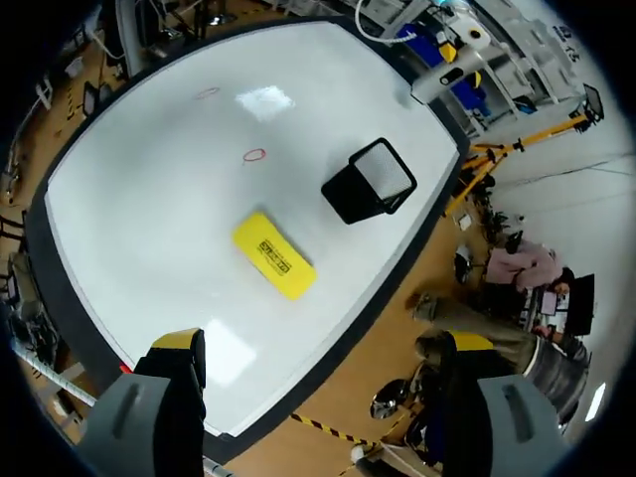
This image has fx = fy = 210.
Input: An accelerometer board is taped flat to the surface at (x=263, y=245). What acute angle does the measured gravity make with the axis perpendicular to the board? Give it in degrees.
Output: approx. 1°
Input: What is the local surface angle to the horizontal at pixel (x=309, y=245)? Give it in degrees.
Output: approx. 0°
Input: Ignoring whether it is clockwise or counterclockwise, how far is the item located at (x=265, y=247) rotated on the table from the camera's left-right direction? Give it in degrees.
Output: approx. 46°
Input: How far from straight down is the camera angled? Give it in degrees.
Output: approx. 22°
